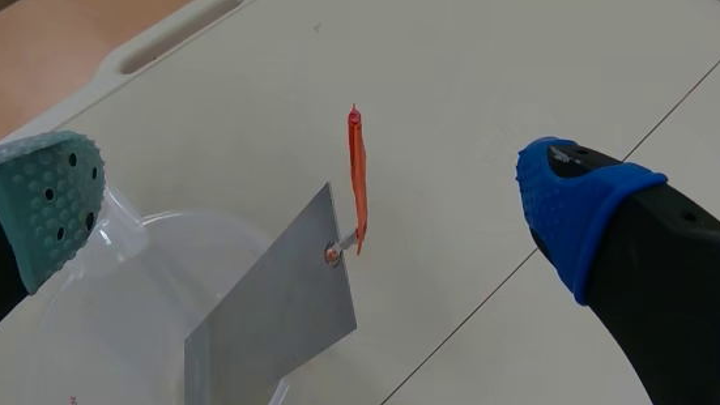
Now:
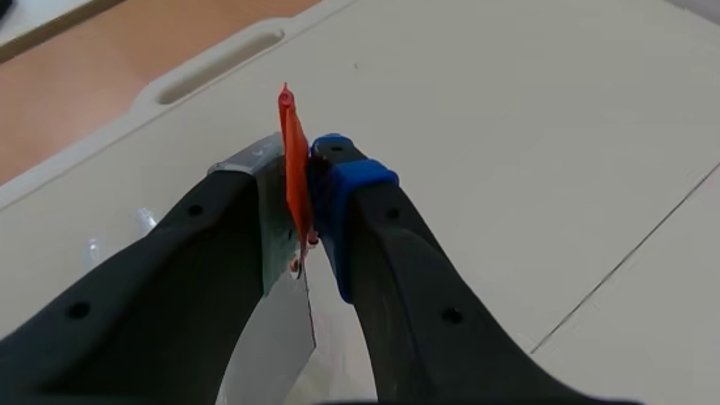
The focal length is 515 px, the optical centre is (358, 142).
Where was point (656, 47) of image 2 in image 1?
[613, 0]
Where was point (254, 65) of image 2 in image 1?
[216, 30]
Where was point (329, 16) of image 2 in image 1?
out of view
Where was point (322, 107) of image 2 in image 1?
[287, 70]
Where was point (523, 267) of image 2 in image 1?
[479, 220]
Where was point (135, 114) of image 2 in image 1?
[98, 84]
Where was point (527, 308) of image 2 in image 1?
[482, 259]
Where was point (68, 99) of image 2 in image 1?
[35, 68]
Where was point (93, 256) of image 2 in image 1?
hidden
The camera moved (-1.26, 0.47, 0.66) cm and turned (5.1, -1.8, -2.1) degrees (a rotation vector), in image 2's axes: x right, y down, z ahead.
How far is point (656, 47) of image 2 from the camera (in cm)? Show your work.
Match in image 1: (613, 0)
Lens distortion: small
Without the rotation = (613, 0) rotated by (-5.1, 1.8, 2.1) degrees = (632, 56)
Disparity in x = 632 - 656 = -24 px
Pixels from centre = 632 - 358 = 274 px
Depth = (focal length × move right - pixels from centre × move ahead) / disparity = (515 × (-1.26) - 274 × 0.66) / (-24) = (-648.9 - 180.84) / (-24) = -829.74 / (-24) = 34.6 cm
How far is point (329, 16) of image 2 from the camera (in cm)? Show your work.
Match in image 1: out of view, so can't triangulate
Estimated depth ≈ 38.2 cm
